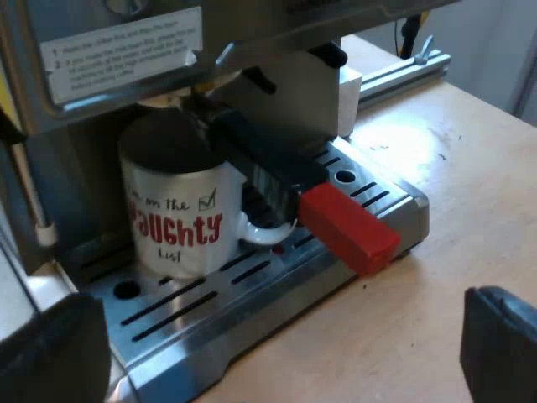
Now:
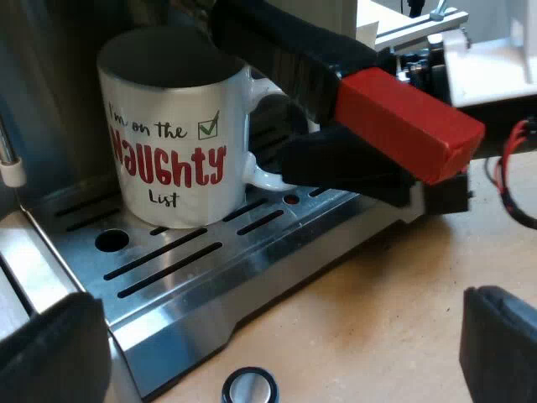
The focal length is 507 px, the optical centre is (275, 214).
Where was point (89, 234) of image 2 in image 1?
[108, 284]
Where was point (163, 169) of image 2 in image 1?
[170, 232]
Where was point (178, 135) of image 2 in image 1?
[182, 208]
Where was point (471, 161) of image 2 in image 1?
[444, 206]
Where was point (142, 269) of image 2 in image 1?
[152, 315]
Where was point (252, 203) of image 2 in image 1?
[245, 254]
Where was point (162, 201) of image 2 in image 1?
[169, 256]
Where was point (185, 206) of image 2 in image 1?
[187, 260]
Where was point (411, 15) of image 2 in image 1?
[404, 47]
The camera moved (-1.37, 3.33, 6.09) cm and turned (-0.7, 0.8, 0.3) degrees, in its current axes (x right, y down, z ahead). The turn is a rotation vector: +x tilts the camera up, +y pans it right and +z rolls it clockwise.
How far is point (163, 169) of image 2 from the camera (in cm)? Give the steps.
In image 1: (170, 232)
Lens distortion: small
Corrected for the turn = (170, 232) rotated by (0.7, -0.8, -0.3) degrees = (163, 226)
Shift in y = 226 - 169 = 57 px
Pixels from centre = 226 - 214 = 12 px
Depth = (focal length × move down - pixels from centre × move ahead) / shift = (507 × 3.33 - 12 × 6.09) / 57 = (1688.31 - 73.08) / 57 = 1615.23 / 57 = 28.3 cm
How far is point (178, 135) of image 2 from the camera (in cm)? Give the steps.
In image 1: (182, 208)
Lens distortion: small
Corrected for the turn = (182, 208) rotated by (0.7, -0.8, -0.3) degrees = (175, 202)
Shift in y = 202 - 135 = 67 px
Pixels from centre = 202 - 214 = -12 px
Depth = (focal length × move down - pixels from centre × move ahead) / shift = (507 × 3.33 - (-12) × 6.09) / 67 = (1688.31 - (-73.08)) / 67 = 1761.39 / 67 = 26.3 cm
